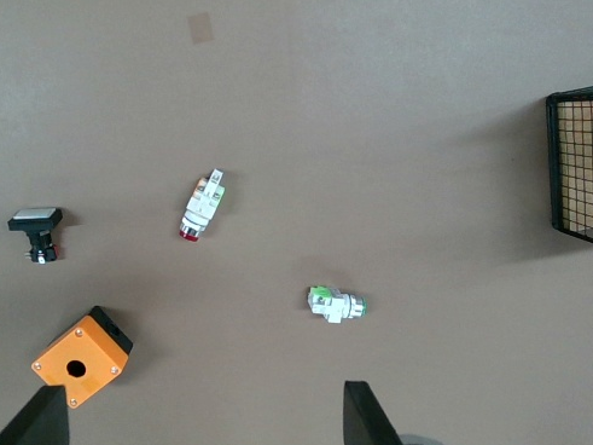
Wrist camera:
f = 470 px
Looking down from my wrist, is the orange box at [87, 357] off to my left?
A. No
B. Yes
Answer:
B
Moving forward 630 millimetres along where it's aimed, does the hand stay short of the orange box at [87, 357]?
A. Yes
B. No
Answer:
B
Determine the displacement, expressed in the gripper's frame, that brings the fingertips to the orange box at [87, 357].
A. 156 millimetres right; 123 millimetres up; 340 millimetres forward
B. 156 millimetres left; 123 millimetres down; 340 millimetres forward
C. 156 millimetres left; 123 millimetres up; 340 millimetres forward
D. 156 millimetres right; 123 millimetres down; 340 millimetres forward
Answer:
B
